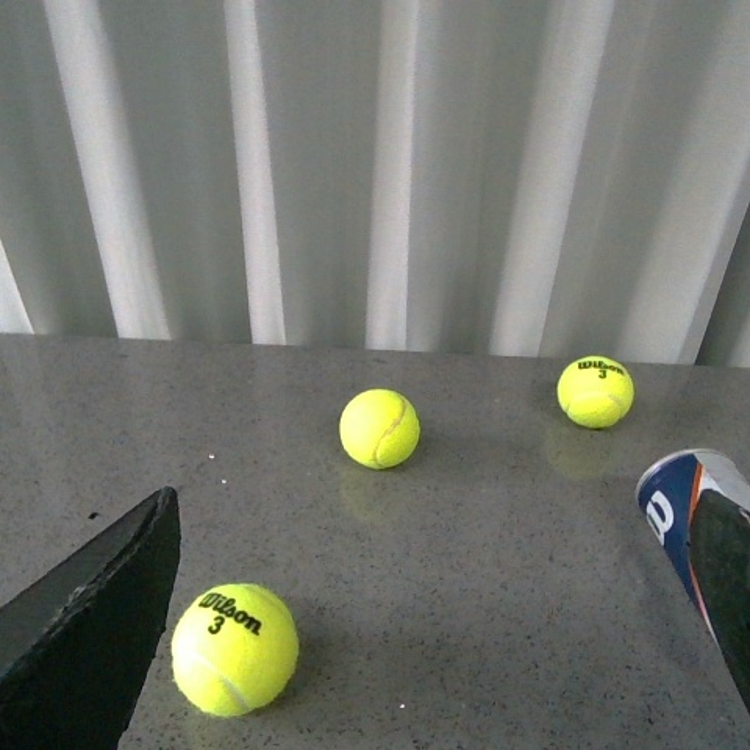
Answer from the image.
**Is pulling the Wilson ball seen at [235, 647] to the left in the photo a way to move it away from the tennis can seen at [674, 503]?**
Yes

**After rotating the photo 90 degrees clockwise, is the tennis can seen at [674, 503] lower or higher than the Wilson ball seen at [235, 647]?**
Lower

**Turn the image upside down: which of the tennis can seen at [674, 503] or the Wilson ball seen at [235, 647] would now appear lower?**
The tennis can

